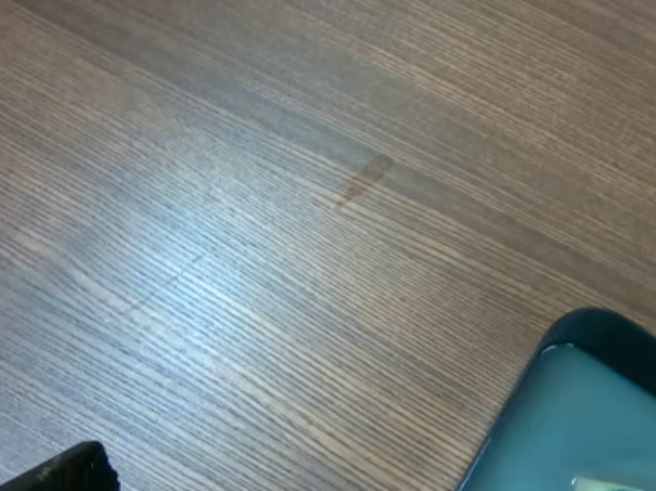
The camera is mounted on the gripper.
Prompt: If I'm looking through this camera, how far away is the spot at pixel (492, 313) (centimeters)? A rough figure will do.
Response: 27 centimetres

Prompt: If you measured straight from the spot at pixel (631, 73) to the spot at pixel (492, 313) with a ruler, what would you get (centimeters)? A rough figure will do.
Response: 16 centimetres

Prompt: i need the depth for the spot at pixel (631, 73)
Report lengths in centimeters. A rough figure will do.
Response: 31 centimetres

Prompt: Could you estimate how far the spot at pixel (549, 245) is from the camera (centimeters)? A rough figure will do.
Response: 28 centimetres

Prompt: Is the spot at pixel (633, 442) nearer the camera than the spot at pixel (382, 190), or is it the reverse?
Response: The spot at pixel (633, 442)

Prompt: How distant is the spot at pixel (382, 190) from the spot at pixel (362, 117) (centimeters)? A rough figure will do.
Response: 4 centimetres

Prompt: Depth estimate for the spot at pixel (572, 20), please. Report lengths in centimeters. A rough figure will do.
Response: 33 centimetres

